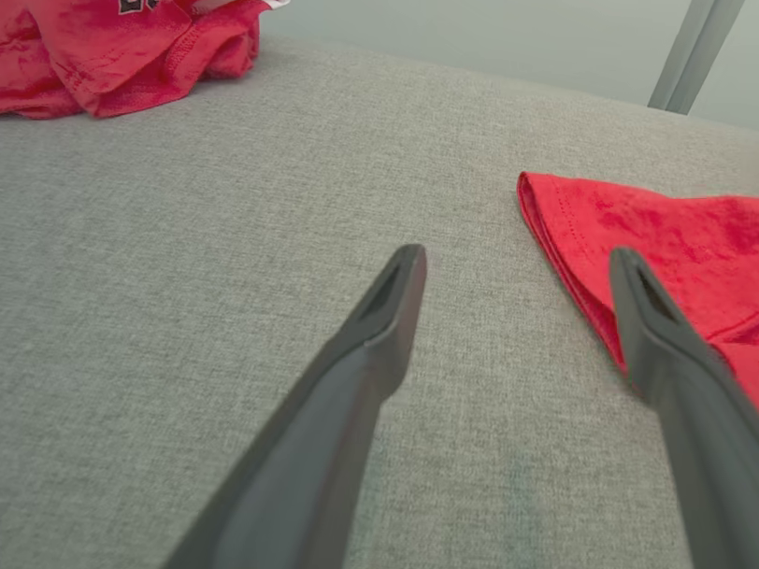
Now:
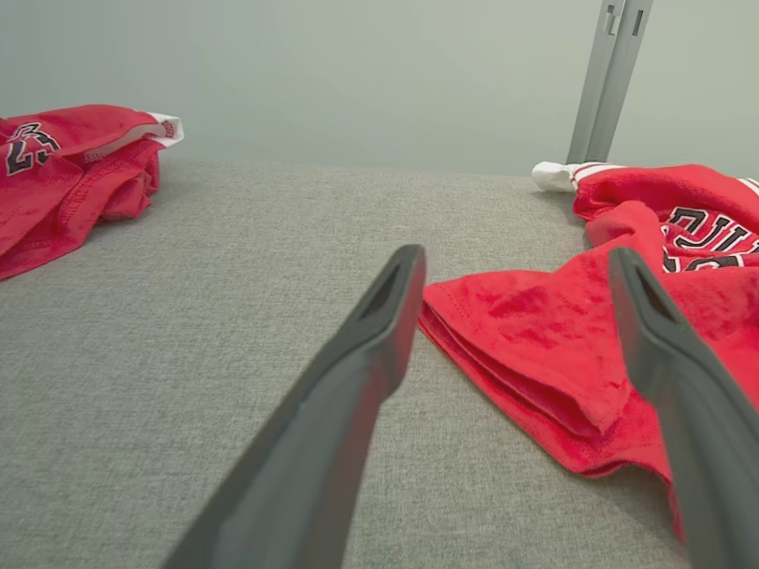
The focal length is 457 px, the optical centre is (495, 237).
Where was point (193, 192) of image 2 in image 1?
[291, 63]
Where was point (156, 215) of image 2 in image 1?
[257, 79]
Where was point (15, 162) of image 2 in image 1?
[127, 1]
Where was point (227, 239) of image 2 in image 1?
[327, 110]
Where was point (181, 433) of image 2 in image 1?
[290, 279]
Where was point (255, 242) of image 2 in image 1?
[355, 117]
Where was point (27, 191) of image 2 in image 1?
[137, 32]
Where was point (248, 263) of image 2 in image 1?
[348, 136]
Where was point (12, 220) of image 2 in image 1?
[123, 58]
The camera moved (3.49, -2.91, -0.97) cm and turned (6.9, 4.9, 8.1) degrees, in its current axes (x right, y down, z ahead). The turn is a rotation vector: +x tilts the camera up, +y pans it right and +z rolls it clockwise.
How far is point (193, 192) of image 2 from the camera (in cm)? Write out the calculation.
Match in image 1: (291, 63)
Lens distortion: small
With the camera's turn undone = (291, 63) rotated by (-6.9, -4.9, -8.1) degrees = (231, 150)
Shift in y = 150 - 192 = -42 px
Pixels from centre = 150 - 237 = -87 px
Depth = (focal length * move down - pixels from centre * move ahead) / shift = (457 * (-2.91) - (-87) * (-0.97)) / (-42) = (-1329.87 - 84.39) / (-42) = -1414.26 / (-42) = 33.7 cm
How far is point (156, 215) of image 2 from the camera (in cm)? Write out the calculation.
Match in image 1: (257, 79)
Lens distortion: small
With the camera's turn undone = (257, 79) rotated by (-6.9, -4.9, -8.1) degrees = (196, 170)
Shift in y = 170 - 215 = -45 px
Pixels from centre = 170 - 237 = -67 px
Depth = (focal length * move down - pixels from centre * move ahead) / shift = (457 * (-2.91) - (-67) * (-0.97)) / (-45) = (-1329.87 - 64.99) / (-45) = -1394.86 / (-45) = 31.0 cm
